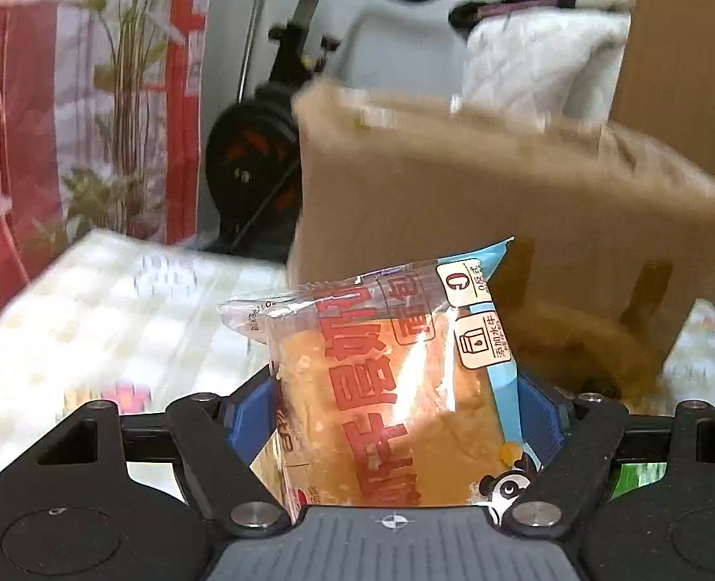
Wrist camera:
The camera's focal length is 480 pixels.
(1) How much more depth does the checked tablecloth located at [106, 295] have than the cardboard box located at [502, 206] (inches)? No need to be exact. Just the number.
Solution: 8
(2) I'd like the distance from the camera to the exercise bike located at [291, 85]. Give it in inches. No need to be exact. Just the number.
Solution: 48
(3) From the bread packet located at [393, 378], how far is the exercise bike located at [291, 85] (inches)? No need to be exact. Just the number.
Solution: 49
(4) Check if the spot at pixel [344, 2] is closer to camera than the bread packet located at [393, 378].
Solution: nope
(5) Find the difference in distance from the camera, the spot at pixel [164, 33] versus the spot at pixel [249, 308]. Give it in inches. No need to be exact. Just the number.
Solution: 28
(6) Give the 3D distance separating the cardboard box located at [502, 206] and the checked tablecloth located at [106, 295]. Give it in inches. No need to be exact. Just the number.
Solution: 16
(7) In this picture, how far from the camera is the spot at pixel [316, 442] (inches)? No need to be exact. Just the number.
Solution: 5
(8) Which is more close to camera, the spot at pixel [52, 394] or the spot at pixel [390, 250]?
Solution: spot at pixel [390, 250]
